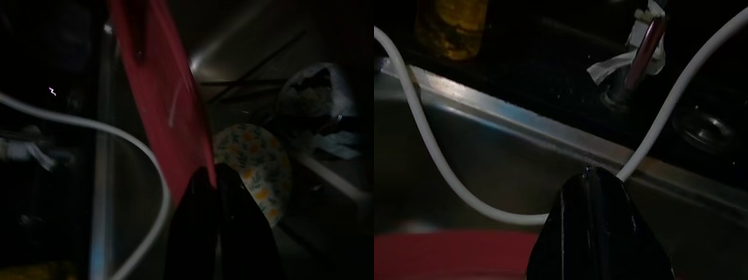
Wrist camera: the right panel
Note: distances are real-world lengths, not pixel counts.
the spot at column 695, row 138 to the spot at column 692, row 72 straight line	4 in
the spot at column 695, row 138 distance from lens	16 in
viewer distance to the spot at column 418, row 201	17 in
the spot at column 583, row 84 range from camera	18 in
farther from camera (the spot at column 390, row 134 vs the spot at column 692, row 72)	the spot at column 390, row 134
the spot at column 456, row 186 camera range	15 in
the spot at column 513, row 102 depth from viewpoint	16 in
